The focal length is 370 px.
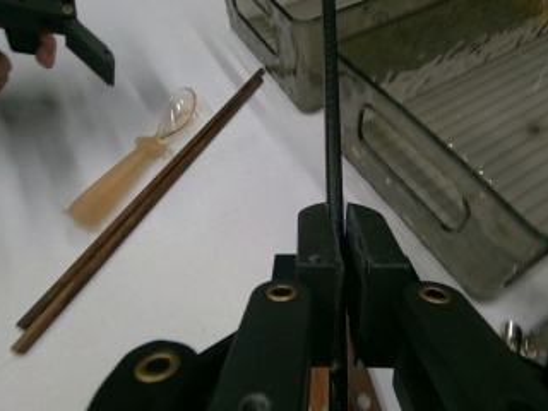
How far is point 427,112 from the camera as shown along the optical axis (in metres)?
0.28

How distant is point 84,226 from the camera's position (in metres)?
0.26

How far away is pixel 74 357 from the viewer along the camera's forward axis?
0.680ft

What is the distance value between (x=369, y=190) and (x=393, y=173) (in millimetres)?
33

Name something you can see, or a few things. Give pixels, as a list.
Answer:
- stick [331, 103]

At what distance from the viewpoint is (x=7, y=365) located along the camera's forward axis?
0.688 feet

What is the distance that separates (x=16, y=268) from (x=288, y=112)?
212 millimetres

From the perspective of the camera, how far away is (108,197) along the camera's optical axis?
25.5 cm

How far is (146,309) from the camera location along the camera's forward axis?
0.713 ft

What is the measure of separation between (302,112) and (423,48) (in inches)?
3.88

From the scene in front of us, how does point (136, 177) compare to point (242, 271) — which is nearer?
point (242, 271)

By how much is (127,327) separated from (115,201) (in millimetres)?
89

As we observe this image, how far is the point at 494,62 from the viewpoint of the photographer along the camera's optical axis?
30.0 centimetres

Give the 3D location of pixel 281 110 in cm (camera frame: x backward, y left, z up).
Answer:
(-29.6, -0.7, 7.5)

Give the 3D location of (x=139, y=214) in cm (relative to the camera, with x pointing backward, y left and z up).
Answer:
(-25.1, 8.8, -0.6)

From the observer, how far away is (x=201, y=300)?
0.22m

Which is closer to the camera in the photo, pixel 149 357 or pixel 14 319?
pixel 149 357

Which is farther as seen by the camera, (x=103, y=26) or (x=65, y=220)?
(x=103, y=26)
